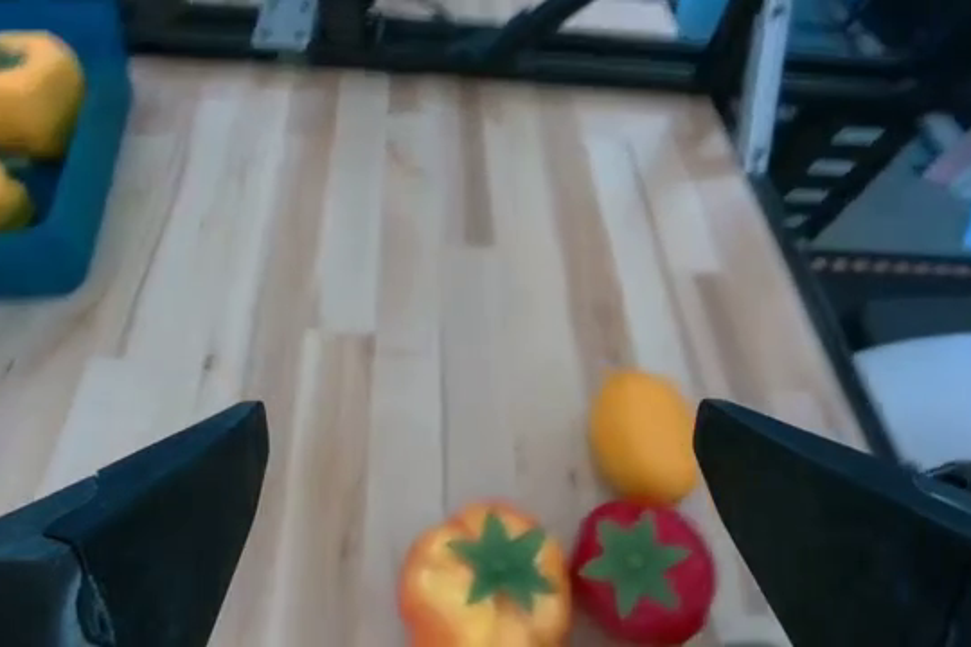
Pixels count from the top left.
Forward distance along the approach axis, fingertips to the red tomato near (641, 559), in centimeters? 11.2 centimeters
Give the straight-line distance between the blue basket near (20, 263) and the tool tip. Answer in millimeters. 351 millimeters
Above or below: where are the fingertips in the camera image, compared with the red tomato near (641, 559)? above
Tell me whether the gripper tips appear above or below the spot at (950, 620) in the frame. above
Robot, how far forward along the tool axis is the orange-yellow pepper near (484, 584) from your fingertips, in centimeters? 9.6 centimeters
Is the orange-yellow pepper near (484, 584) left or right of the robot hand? right
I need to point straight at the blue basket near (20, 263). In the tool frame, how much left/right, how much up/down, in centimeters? left by 25.5 centimeters / down by 2.5 centimeters
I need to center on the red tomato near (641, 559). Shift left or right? right
